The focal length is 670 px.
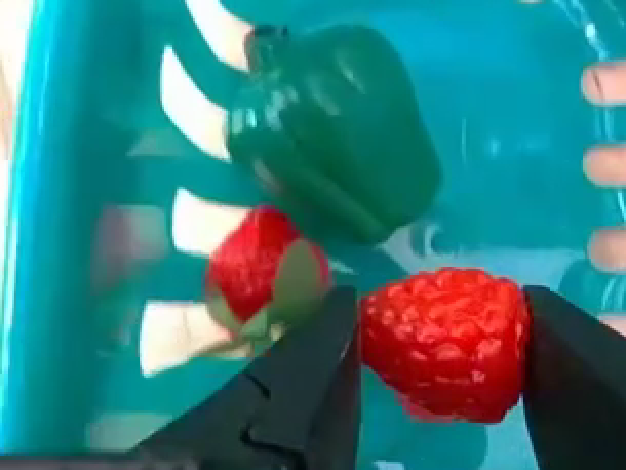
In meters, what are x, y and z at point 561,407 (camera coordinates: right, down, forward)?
(0.032, 0.022, 0.083)

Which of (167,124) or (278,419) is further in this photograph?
(167,124)

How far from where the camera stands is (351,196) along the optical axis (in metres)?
0.168

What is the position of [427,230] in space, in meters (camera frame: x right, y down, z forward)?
(0.034, -0.001, 0.195)

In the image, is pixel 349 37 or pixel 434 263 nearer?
pixel 349 37

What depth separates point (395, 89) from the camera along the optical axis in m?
0.165

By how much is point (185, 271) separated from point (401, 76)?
2.82 inches

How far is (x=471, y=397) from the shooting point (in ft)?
0.308

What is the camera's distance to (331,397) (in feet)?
0.237

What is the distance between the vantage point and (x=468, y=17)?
20.2cm

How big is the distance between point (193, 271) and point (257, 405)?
0.095 metres

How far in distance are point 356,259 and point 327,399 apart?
0.122m

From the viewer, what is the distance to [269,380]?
0.242ft

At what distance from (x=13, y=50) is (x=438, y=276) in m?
0.153

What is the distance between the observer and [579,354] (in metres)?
0.078

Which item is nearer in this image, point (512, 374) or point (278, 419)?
point (278, 419)

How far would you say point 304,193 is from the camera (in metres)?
0.171
